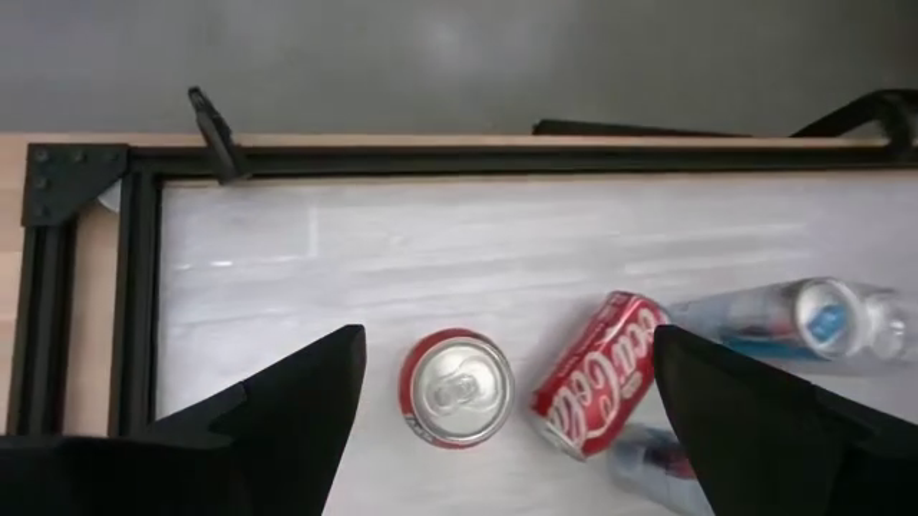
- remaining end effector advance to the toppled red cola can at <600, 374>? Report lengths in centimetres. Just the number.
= 17.8
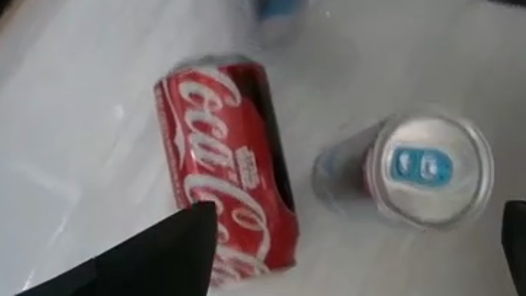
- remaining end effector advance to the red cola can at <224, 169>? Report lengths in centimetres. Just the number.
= 12.5
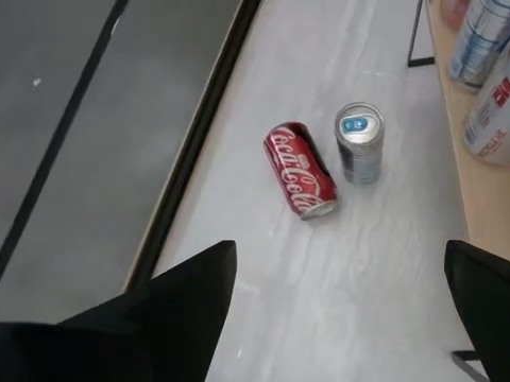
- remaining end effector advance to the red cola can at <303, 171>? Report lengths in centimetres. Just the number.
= 31.4
